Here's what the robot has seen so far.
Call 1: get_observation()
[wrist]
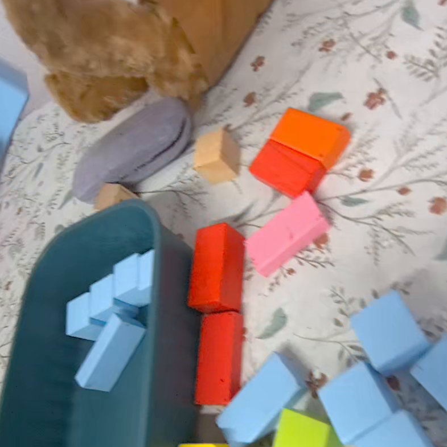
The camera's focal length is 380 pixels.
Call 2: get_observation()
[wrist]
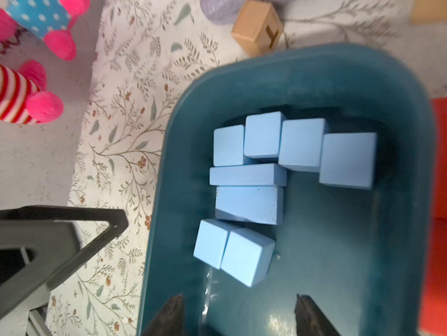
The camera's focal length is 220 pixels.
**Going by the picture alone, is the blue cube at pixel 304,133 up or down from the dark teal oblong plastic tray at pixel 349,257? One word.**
up

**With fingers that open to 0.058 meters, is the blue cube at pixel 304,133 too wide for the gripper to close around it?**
no

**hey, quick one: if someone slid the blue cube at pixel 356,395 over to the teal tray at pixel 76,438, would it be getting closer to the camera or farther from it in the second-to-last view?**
farther

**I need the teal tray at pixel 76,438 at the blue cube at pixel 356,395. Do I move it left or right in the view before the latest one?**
right

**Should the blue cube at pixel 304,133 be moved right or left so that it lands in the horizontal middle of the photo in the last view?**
left

